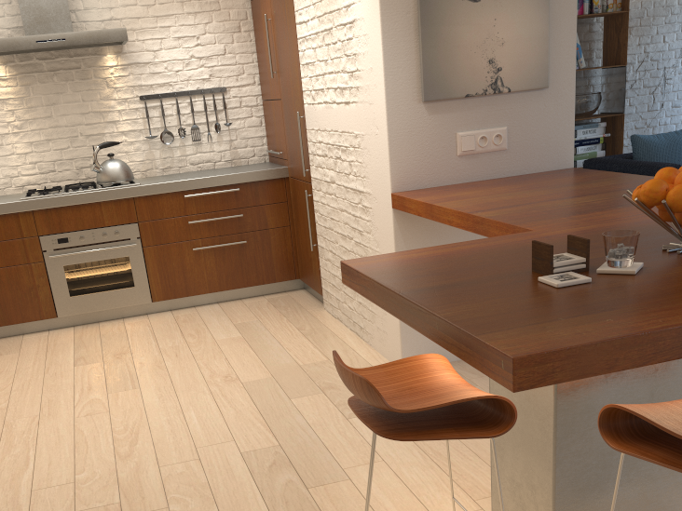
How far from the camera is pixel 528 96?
167 inches

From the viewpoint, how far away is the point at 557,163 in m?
4.34

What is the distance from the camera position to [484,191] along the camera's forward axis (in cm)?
384

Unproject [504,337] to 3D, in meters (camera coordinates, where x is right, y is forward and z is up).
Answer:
(0.34, 1.69, -0.17)

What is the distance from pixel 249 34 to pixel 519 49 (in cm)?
287

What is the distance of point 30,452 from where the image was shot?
3622 millimetres

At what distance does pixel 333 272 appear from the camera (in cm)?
532

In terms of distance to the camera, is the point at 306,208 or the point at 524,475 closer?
the point at 524,475

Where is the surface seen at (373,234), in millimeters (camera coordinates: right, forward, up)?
(170, 4440, 106)

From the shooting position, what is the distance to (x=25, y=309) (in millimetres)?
5699

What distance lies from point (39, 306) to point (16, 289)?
0.63 feet

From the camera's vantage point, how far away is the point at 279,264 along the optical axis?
20.3 feet

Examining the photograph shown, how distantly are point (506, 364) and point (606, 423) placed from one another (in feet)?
1.73

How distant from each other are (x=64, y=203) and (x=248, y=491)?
3.28m

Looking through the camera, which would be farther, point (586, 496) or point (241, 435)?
point (241, 435)

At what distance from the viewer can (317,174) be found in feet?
17.6

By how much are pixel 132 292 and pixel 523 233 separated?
379cm

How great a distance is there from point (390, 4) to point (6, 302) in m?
3.37

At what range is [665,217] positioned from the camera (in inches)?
91.4

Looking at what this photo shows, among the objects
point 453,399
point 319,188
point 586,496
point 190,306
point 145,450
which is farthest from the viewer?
point 190,306

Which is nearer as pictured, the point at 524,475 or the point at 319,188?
the point at 524,475

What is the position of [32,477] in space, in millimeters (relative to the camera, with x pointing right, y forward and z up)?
(-1331, 3356, -938)

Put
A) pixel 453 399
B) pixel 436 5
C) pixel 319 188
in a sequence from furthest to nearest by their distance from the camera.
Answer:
pixel 319 188, pixel 436 5, pixel 453 399
